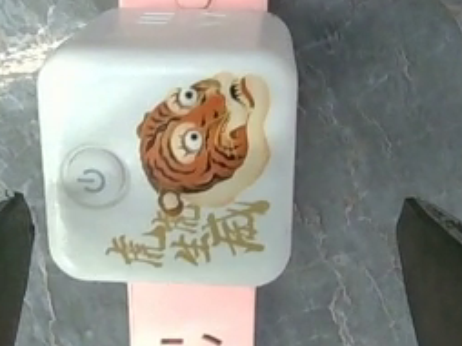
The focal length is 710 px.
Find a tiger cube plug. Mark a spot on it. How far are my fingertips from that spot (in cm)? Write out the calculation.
Where the fingertips would meet: pixel (214, 218), depth ≈ 14.9 cm
Tiger cube plug: pixel (164, 108), depth ≈ 15.4 cm
Ahead = object depth - fingertip depth = 15.4 - 14.9 = 0.5 cm
Right of the fingertips ≈ -1.1 cm
Down from the fingertips ≈ -2.3 cm
Straight-line distance = √(ahead² + right² + down²) = √(0.5² + (-1.1)² + (-2.3)²) = 2.6 cm
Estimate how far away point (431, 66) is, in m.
0.247
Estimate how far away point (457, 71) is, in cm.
24.8
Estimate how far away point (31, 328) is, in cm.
28.0
